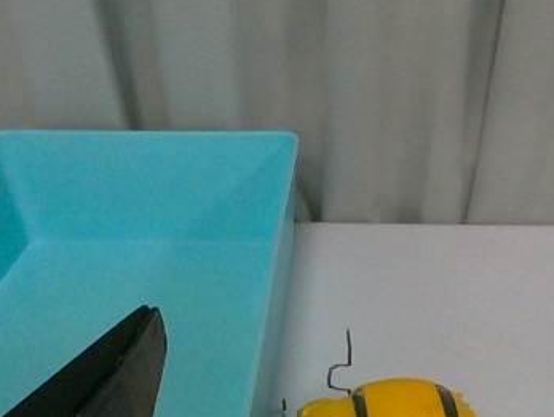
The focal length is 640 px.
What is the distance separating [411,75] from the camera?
1.544 ft

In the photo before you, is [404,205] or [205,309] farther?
[404,205]

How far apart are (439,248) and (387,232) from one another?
0.158 ft

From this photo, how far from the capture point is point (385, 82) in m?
0.475

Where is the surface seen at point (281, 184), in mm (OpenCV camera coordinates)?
(5, -19, 507)

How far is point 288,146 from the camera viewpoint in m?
0.488

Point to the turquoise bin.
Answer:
(262,310)

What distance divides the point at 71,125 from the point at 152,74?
78 millimetres

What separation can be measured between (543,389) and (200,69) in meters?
0.328

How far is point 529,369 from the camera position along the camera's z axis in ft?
1.373

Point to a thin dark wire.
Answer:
(344, 361)

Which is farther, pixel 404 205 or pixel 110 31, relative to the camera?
pixel 404 205

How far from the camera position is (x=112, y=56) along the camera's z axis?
48.2cm

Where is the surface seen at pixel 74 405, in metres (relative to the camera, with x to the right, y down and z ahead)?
(-0.024, 0.023, 0.079)

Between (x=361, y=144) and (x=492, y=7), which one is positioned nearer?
(x=492, y=7)

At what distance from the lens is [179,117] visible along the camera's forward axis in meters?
0.509

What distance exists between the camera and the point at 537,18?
1.389 ft

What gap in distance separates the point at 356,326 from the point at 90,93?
265 millimetres

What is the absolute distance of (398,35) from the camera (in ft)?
1.477
